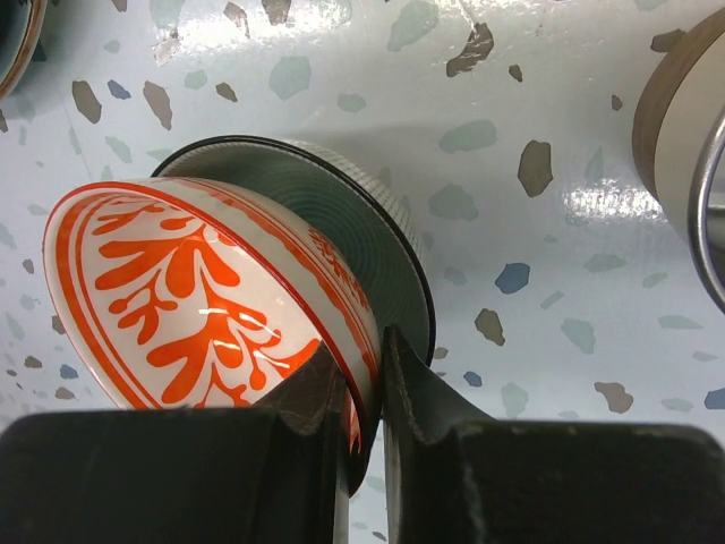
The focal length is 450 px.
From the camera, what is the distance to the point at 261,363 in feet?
0.578

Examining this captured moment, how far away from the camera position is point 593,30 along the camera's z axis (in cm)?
14.1

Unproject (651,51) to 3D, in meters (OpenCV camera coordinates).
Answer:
(0.088, -0.072, 0.139)

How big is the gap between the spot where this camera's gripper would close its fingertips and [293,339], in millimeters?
37

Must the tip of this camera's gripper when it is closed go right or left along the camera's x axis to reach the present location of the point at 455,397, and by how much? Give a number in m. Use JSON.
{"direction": "right", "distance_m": 0.018}

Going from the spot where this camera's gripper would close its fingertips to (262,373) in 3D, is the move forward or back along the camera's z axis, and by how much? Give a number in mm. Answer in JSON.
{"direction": "forward", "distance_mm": 27}

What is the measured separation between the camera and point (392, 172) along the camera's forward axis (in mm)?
180

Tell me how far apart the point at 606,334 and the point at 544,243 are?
49mm

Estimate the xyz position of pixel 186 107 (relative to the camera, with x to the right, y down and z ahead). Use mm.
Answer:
(-81, -75, 193)

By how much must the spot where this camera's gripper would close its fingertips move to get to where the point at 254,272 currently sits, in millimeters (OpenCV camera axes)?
(-42, -20, 17)

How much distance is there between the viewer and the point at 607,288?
0.576ft

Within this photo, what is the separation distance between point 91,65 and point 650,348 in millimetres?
271

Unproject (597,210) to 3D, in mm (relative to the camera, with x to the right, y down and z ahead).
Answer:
(84, -25, 164)

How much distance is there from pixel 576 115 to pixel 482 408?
4.73 inches

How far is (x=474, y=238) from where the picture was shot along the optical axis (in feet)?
0.598

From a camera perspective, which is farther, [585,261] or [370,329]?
[585,261]

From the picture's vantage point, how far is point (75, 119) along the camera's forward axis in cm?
21.2

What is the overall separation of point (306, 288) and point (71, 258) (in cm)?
8.6

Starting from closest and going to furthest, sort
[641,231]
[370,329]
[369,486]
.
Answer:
1. [370,329]
2. [641,231]
3. [369,486]

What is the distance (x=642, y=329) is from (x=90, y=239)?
20.4 centimetres

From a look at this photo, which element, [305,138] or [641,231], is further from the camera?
[305,138]

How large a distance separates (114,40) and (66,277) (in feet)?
0.374

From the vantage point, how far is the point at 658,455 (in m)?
0.032

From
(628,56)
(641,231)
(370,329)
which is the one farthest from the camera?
(641,231)

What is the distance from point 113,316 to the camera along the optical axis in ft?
0.499

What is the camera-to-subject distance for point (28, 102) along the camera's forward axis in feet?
0.709
